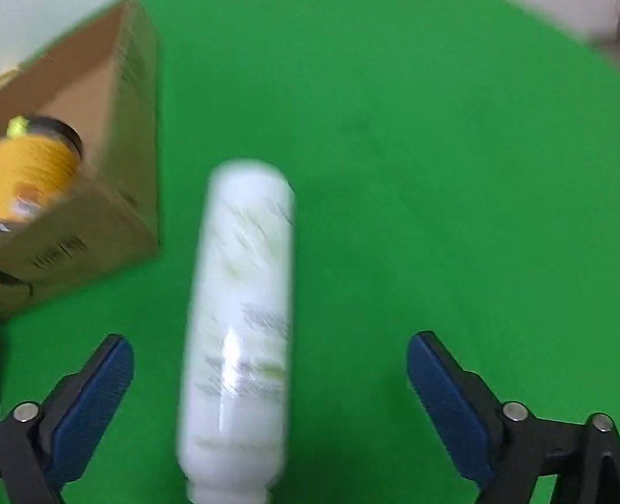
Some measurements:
Q1. From the camera, how far is pixel 7,70? Answer in a sentence.
A1. Seen from the camera, pixel 7,70 lies at a depth of 66.8 cm.

Q2. Am I right that pixel 83,230 is closer to the camera than pixel 319,39, or not?
A2. yes

Q3. If you measured from the camera, would pixel 506,361 or pixel 411,239 be closer? Answer in a sentence.
A3. Between pixel 506,361 and pixel 411,239, the lens is nearest to pixel 506,361.

Q4. Camera distance of pixel 58,11? Answer in a sentence.
A4. Judging by eye, pixel 58,11 is 61.3 cm from the camera.

Q5. If I'm looking through this camera, how far away is pixel 277,42? Answer in a sentence.
A5. The estimated depth of pixel 277,42 from the camera is 35.6 cm.

Q6. Could you work out the distance between pixel 319,39 and pixel 58,11? Answer in a sentence.
A6. Pixel 58,11 lies at a distance from pixel 319,39 of about 82.9 cm.

